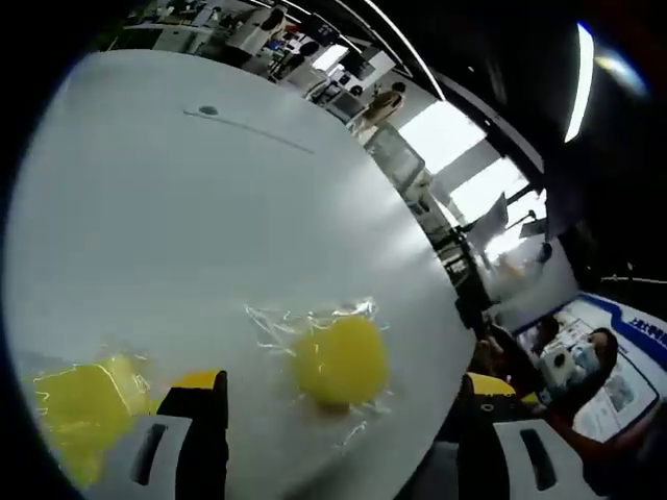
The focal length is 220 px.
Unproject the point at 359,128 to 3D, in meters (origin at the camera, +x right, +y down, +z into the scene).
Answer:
(0.210, -2.003, 2.676)

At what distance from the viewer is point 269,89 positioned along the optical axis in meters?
0.502

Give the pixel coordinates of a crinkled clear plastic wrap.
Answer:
[273, 326]

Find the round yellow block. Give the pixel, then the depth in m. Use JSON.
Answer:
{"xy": [339, 359], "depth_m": 0.148}

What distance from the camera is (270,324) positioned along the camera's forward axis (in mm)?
167

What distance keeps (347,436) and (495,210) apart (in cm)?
84.4

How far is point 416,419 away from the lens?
22.2 cm

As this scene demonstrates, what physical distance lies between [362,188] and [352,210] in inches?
5.68

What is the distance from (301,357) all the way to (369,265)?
0.669ft

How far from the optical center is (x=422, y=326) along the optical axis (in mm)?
356

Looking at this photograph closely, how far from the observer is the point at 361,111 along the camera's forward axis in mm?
2290

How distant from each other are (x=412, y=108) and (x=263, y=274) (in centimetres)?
584.9

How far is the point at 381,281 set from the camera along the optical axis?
331 mm

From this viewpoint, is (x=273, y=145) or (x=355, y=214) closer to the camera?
(x=273, y=145)

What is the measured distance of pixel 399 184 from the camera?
1361mm

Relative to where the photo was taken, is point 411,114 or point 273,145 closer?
point 273,145

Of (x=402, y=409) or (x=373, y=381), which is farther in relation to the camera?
(x=402, y=409)

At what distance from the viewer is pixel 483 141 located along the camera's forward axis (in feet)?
10.821

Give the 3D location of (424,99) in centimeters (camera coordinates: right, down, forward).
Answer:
(195.5, -413.5, 391.3)
